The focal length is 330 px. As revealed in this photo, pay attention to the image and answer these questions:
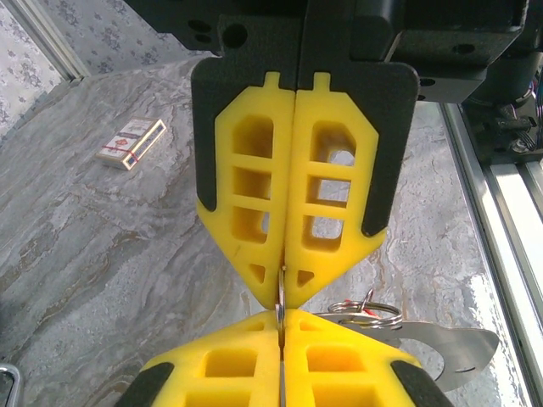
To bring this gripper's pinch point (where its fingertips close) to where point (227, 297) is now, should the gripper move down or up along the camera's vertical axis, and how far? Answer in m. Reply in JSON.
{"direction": "down", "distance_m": 0.049}

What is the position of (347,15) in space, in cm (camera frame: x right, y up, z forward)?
(1.5, 3.9, 6.9)

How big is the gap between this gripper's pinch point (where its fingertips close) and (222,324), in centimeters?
20.9

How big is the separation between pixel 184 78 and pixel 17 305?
41.3cm

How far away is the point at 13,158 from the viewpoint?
545 mm

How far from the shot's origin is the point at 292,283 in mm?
92

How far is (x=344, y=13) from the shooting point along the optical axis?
0.07 meters

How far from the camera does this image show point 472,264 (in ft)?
0.88

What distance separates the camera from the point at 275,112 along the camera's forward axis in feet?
0.26

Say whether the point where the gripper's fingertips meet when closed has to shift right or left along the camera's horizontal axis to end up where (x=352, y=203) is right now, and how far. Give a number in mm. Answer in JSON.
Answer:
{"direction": "right", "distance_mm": 17}

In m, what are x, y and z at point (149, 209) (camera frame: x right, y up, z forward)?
(-0.149, -0.007, 0.394)

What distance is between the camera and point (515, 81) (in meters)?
0.33

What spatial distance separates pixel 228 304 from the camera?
0.969 feet

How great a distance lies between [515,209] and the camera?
0.29 metres

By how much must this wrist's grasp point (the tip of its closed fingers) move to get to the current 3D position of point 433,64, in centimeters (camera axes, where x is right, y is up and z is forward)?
(4.7, 7.8, 0.9)

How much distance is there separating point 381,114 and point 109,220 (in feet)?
1.30

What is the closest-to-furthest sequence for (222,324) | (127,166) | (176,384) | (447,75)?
(176,384) → (447,75) → (222,324) → (127,166)

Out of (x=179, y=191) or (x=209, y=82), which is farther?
(x=179, y=191)

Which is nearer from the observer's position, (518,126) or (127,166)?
(518,126)

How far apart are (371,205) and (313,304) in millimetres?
214

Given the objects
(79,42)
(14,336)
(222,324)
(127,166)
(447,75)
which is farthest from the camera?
(79,42)

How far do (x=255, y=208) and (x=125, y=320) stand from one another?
282mm

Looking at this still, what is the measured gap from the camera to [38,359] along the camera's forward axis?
305 millimetres

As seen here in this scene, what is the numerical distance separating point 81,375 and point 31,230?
0.750ft

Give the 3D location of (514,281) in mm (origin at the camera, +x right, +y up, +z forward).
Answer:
(183, -59, 252)

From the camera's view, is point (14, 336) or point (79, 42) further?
point (79, 42)

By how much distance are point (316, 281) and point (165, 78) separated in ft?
1.96
